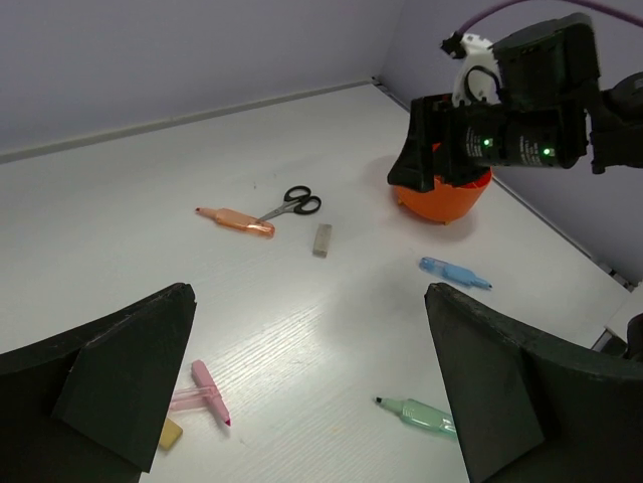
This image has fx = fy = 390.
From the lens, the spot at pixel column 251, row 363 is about 0.446 m away.
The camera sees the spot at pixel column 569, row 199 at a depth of 0.748 m.
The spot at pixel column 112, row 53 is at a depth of 0.575 m.
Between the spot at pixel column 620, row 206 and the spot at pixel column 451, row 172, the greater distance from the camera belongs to the spot at pixel column 620, row 206.
